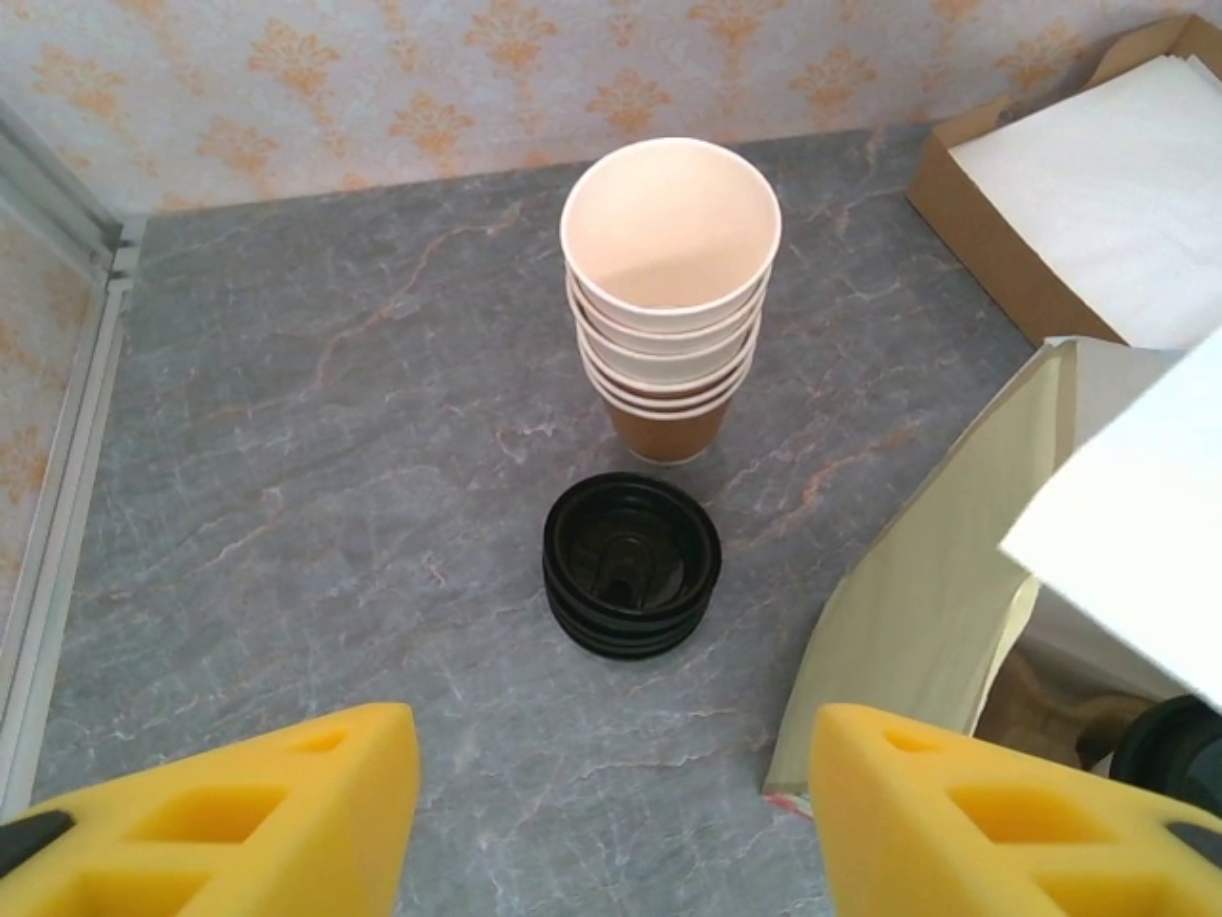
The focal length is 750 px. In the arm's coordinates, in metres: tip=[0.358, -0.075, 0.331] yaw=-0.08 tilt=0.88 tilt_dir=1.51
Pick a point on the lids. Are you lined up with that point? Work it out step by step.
Lids: pixel (631, 566)
Spot straight below the gripper: (636, 786)
Gap right in the image ≈ 0.000 m
Gap up in the image ≈ 0.103 m
Image right, in the arm's axes = (cos(yaw), sin(yaw)) = (cos(-0.08), sin(-0.08)) = (0.997, -0.080)
Image up, in the arm's axes = (-sin(yaw), cos(yaw)) = (0.080, 0.997)
Move = gap right · image right + gap up · image up = 0.000 · (0.997, -0.080) + 0.103 · (0.080, 0.997) = (0.008, 0.103) m
New position = tip + move = (0.358, -0.075) + (0.008, 0.103) = (0.366, 0.028) m
Distance to move = √(0.008² + 0.103²) = 0.103 m
Lined up (within 0.02 m)? 0.103 ≥ 0.02, so no
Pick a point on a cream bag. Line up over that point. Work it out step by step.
Cream bag: pixel (936, 595)
Spot straight below the gripper: (636, 786)
Gap right in the image ≈ 0.084 m
Gap up in the image ≈ 0.044 m
Image right, in the arm's axes = (cos(yaw), sin(yaw)) = (cos(-0.08), sin(-0.08)) = (0.997, -0.080)
Image up, in the arm's axes = (-sin(yaw), cos(yaw)) = (0.080, 0.997)
Move = gap right · image right + gap up · image up = 0.084 · (0.997, -0.080) + 0.044 · (0.080, 0.997) = (0.087, 0.037) m
New position = tip + move = (0.358, -0.075) + (0.087, 0.037) = (0.445, -0.038) m
Distance to move = √(0.087² + 0.037²) = 0.095 m
Lined up before the move (within 0.02 m)? 0.095 ≥ 0.02, so no
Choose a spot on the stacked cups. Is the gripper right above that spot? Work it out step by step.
Stacked cups: pixel (669, 287)
Spot straight below the gripper: (636, 786)
Gap right in the image ≈ 0.021 m
Gap up in the image ≈ 0.215 m
Image right, in the arm's axes = (cos(yaw), sin(yaw)) = (cos(-0.08), sin(-0.08)) = (0.997, -0.080)
Image up, in the arm's axes = (-sin(yaw), cos(yaw)) = (0.080, 0.997)
Move = gap right · image right + gap up · image up = 0.021 · (0.997, -0.080) + 0.215 · (0.080, 0.997) = (0.038, 0.213) m
New position = tip + move = (0.358, -0.075) + (0.038, 0.213) = (0.396, 0.138) m
Distance to move = √(0.038² + 0.213²) = 0.216 m
Lined up (within 0.02 m)? 0.216 ≥ 0.02, so no
